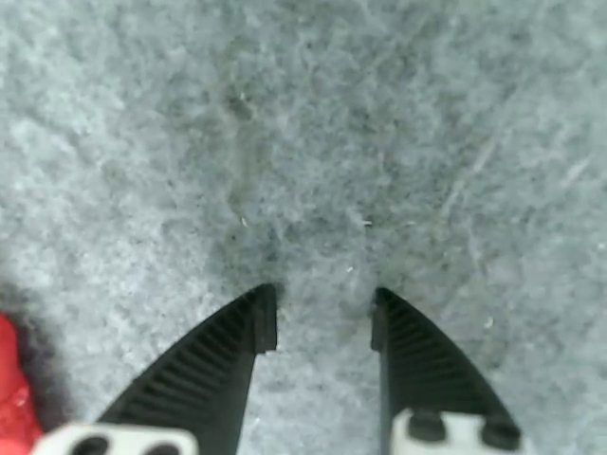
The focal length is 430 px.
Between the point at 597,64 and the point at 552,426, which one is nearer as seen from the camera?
the point at 597,64

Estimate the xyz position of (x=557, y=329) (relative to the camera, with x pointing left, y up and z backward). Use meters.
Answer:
(-0.074, -0.029, -0.124)

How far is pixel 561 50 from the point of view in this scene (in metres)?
0.10

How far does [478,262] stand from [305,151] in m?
0.06

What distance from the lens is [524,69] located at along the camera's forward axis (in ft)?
0.32

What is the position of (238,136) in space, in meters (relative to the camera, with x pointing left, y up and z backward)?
(0.015, 0.022, -0.102)

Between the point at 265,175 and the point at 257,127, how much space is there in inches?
0.47

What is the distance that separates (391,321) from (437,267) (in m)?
0.02

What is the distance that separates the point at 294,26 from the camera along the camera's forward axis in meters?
0.09

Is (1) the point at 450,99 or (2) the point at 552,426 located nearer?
(1) the point at 450,99

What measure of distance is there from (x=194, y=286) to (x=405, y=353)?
0.192 ft

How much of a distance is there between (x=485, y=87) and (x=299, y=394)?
10.0cm

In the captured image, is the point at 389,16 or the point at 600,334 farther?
the point at 600,334

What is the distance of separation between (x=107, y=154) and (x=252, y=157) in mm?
35

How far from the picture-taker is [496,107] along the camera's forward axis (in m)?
0.10

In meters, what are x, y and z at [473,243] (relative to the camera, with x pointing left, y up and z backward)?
(-0.046, -0.004, -0.113)

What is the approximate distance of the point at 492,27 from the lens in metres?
0.09

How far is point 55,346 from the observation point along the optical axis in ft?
0.41

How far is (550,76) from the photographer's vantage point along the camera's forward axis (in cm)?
9.8

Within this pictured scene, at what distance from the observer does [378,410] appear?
135 mm

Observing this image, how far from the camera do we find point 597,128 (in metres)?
0.10
